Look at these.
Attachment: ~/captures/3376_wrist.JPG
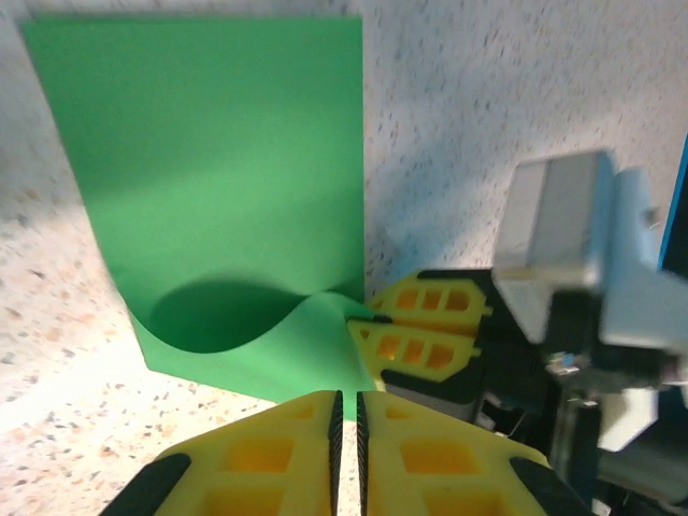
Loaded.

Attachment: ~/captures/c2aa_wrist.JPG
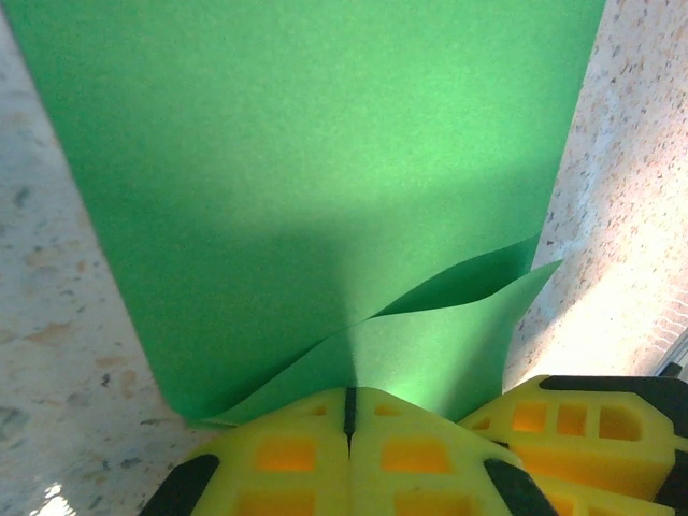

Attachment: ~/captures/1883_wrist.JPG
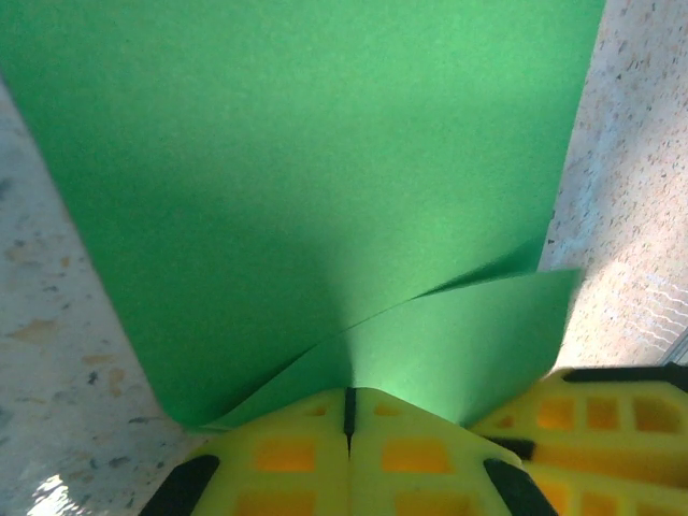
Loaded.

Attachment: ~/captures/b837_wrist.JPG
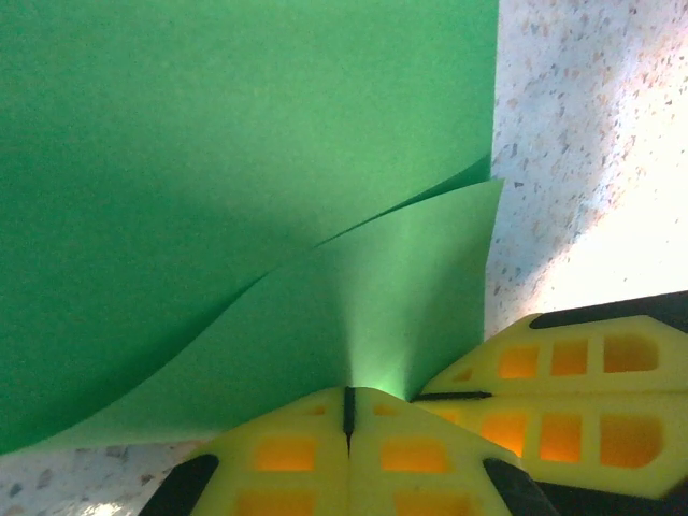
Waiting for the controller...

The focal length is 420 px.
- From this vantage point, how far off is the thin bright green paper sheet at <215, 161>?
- 2.3 inches.
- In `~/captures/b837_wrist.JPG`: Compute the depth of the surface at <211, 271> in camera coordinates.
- 2.5 inches.
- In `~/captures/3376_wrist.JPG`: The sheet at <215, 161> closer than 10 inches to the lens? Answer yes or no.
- Yes.
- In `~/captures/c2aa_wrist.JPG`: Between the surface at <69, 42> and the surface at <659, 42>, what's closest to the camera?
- The surface at <69, 42>.
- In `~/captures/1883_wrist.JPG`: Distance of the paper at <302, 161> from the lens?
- 2.5 inches.
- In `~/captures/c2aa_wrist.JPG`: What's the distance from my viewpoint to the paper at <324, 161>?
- 2.6 inches.
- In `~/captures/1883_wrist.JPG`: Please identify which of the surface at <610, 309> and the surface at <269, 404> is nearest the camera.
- The surface at <269, 404>.
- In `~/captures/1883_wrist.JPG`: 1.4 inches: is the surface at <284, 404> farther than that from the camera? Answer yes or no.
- Yes.
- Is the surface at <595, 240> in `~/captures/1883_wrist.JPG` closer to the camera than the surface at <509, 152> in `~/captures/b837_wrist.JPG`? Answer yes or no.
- No.
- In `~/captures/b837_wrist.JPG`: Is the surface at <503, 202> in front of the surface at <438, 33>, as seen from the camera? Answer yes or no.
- No.
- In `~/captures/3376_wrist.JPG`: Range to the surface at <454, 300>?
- 6.8 inches.
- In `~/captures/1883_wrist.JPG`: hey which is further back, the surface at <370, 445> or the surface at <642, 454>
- The surface at <642, 454>.
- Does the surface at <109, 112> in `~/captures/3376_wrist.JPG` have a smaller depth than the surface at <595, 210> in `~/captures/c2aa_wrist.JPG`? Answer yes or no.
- Yes.
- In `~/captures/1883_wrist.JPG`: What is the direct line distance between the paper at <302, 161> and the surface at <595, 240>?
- 5.2 inches.
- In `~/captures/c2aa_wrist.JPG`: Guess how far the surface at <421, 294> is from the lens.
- 3.8 inches.
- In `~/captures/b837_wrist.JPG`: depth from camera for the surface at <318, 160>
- 2.6 inches.
